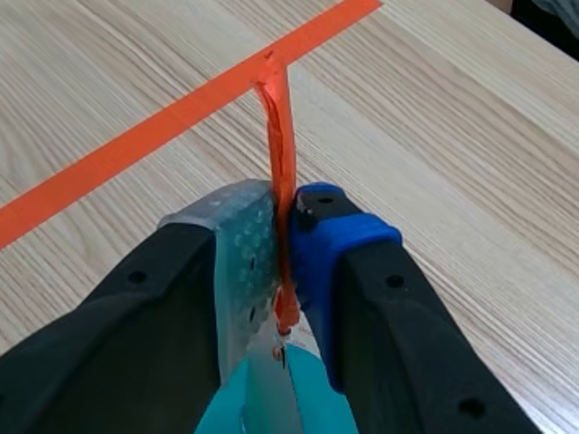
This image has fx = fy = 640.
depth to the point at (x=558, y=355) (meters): 0.300
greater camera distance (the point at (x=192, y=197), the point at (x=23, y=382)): point at (x=192, y=197)
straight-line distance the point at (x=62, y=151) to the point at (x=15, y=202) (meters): 0.036
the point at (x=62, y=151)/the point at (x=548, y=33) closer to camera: point at (x=62, y=151)
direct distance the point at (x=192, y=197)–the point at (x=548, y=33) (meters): 0.498
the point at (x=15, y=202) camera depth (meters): 0.324
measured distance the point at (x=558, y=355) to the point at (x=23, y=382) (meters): 0.284
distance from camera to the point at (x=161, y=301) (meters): 0.087
